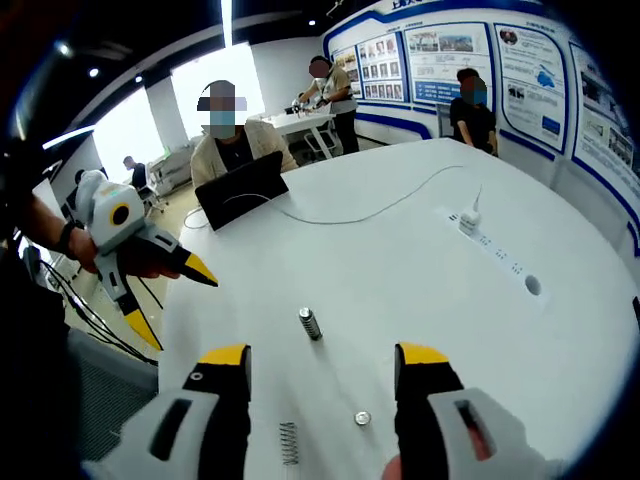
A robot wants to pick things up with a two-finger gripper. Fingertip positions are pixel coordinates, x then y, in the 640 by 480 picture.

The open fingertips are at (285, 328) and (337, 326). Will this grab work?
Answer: Yes

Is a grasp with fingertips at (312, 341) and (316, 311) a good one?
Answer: Yes

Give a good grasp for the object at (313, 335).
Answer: [[289, 326], [333, 326]]

